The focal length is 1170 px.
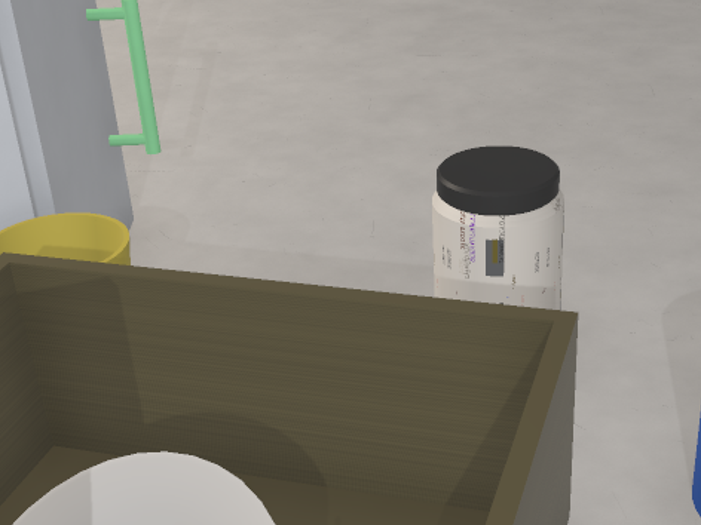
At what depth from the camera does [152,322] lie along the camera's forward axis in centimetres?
59.9

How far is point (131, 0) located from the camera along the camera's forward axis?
0.81 metres

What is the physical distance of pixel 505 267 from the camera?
685mm

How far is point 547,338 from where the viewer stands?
1.740 ft

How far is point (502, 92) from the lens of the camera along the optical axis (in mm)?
1139

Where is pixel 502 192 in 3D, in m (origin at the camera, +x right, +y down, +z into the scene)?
(0.087, -0.040, 0.668)

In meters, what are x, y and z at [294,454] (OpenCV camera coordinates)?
(-0.029, 0.101, 0.611)

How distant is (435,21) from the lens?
4.459ft

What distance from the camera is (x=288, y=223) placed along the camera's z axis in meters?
0.91

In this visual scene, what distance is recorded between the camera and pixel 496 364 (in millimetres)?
545

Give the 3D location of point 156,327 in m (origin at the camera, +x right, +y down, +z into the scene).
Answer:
(-0.098, 0.033, 0.600)

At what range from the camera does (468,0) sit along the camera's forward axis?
1.43 m
